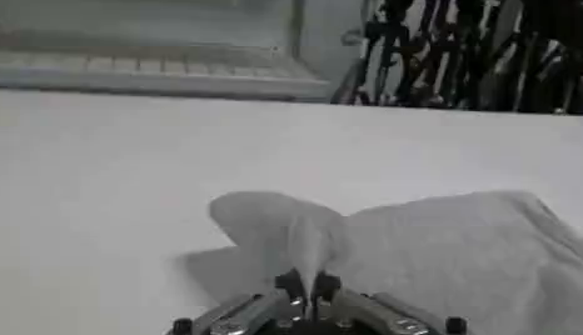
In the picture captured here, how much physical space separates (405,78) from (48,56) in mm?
933

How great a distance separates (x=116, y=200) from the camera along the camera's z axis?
0.345 meters

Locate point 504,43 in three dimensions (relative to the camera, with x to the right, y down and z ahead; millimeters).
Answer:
(753, -439, 1485)

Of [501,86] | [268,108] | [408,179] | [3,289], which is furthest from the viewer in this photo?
[501,86]

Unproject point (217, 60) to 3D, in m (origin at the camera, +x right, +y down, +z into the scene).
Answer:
(-0.212, -0.303, 1.177)

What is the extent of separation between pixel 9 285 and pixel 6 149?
0.213 m

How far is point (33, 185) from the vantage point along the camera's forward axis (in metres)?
0.349

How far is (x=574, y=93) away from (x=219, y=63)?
1.222 m

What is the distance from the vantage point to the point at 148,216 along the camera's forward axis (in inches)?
13.01

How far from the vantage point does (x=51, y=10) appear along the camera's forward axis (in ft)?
3.773

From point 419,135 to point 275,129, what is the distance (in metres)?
0.217

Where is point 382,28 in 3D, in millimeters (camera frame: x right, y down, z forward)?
(275, -423, 1276)

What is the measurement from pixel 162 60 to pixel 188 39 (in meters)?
0.232

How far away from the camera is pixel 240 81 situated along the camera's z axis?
1025mm

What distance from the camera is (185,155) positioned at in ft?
1.455

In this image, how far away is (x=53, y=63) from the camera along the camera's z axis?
93.3 cm

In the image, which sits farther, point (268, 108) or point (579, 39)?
point (579, 39)

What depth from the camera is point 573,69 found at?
4.733 ft

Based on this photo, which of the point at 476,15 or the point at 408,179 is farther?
the point at 476,15

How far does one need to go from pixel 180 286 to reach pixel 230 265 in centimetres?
3.8

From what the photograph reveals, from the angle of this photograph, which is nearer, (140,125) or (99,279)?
(99,279)

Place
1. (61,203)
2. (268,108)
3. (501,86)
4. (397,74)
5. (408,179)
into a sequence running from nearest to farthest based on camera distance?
(61,203) → (408,179) → (268,108) → (397,74) → (501,86)

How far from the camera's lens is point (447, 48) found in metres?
1.281
